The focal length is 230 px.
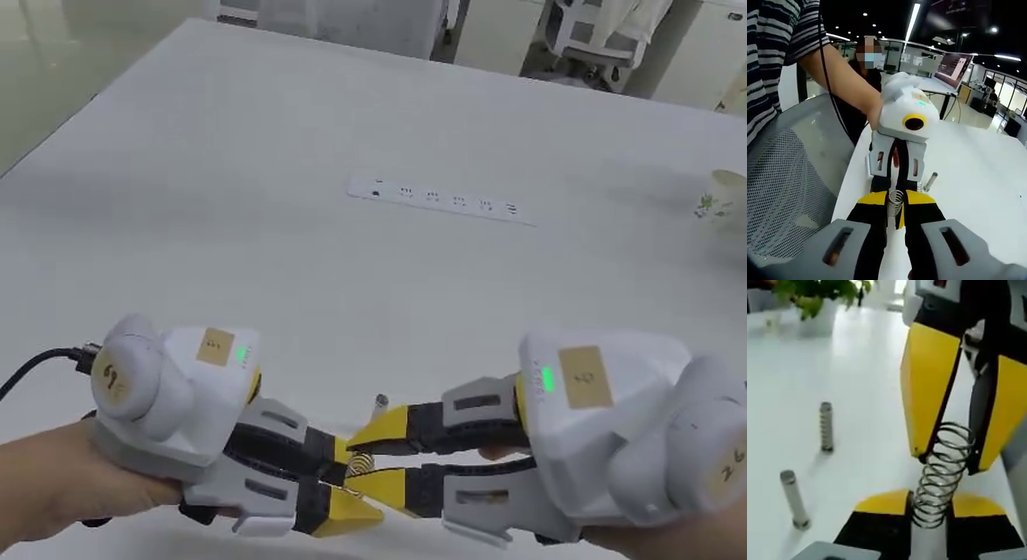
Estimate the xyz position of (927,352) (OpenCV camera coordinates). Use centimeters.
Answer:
(1.4, -2.4, 7.9)

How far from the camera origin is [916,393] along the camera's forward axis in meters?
0.07

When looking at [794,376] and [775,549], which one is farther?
[794,376]

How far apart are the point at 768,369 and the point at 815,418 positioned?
0.22 meters

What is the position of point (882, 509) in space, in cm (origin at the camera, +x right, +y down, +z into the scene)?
(-0.3, 3.8, 9.3)

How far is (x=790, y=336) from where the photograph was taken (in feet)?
2.27

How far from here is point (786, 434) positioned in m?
0.27

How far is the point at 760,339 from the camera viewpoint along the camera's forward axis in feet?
2.08

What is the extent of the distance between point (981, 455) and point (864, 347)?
24.82 inches

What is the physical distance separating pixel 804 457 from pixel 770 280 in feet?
4.09

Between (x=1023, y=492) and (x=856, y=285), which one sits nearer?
(x=1023, y=492)

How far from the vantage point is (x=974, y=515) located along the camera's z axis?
0.08 meters

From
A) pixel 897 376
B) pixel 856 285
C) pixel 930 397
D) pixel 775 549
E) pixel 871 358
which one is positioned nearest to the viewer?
pixel 930 397

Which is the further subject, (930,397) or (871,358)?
(871,358)

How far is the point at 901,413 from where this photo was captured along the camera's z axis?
0.35 m

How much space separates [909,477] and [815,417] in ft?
0.51

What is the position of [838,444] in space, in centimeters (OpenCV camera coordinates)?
(-5.8, 3.0, 27.1)

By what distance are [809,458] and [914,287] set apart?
205mm

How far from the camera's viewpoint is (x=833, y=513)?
0.19m

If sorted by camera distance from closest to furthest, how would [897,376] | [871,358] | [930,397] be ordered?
[930,397] < [897,376] < [871,358]

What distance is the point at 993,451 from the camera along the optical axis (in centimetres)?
7.5

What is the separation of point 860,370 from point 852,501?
338 millimetres

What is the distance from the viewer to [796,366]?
466 millimetres
